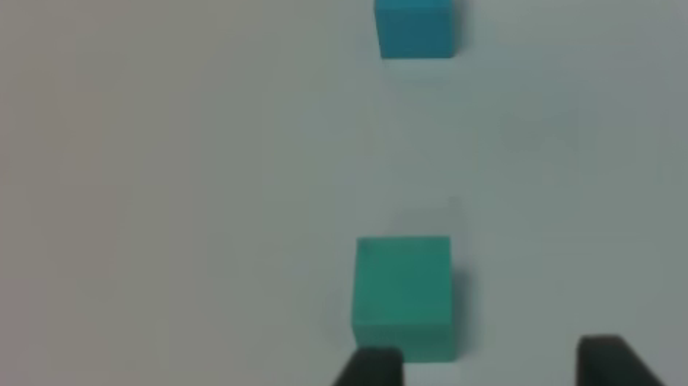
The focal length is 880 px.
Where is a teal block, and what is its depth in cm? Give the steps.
Location: (403, 297)
Edge pixels: (405, 236), (405, 361)
Apparent size = 361 - 236 = 125 px
Real size ≈ 5.2 cm
Depth = focal length · real size / apparent size = 880 · 5.2 / 125 = 36.6 cm
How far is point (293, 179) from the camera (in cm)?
43.7
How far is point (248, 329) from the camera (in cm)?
38.7
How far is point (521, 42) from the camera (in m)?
0.49
